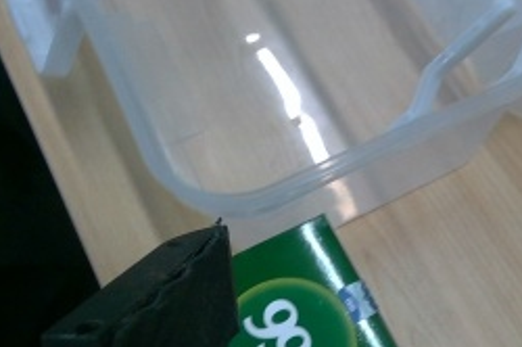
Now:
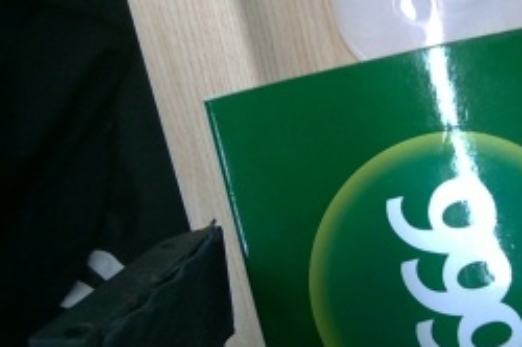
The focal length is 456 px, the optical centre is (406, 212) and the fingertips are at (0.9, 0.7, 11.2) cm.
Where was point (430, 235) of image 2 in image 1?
[267, 330]
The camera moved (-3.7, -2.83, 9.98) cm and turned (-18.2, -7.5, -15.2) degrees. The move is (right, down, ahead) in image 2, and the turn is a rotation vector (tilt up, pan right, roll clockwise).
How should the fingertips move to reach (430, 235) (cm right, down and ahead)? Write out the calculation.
In image 1: (267, 330)
Lens distortion: small
With the camera's turn undone = (267, 330) rotated by (18.2, 7.5, 15.2) degrees = (326, 152)
Shift in x = 326 - 430 = -104 px
Pixels from centre = 326 - 406 = -80 px
Depth = (focal length · move right - pixels from centre · move ahead) / shift = (456 · (-3.7) - (-80) · 9.98) / (-104) = (-1687.2 - (-798.4)) / (-104) = -888.8 / (-104) = 8.5 cm
Right of the camera = (x - centre x) · depth / focal length = (430 - 406) · 8.5 / 456 = 0.4 cm
Down from the camera = (y - centre y) · depth / focal length = (235 - 212) · 8.5 / 456 = 0.4 cm
From the fingertips = (right, down, depth) - fingertips = (0.4, 0.4, 8.5) - (0.9, 0.7, 11.2) = (-0.5, -0.3, -2.7) cm
Would closing now pinch that exact spot? maybe
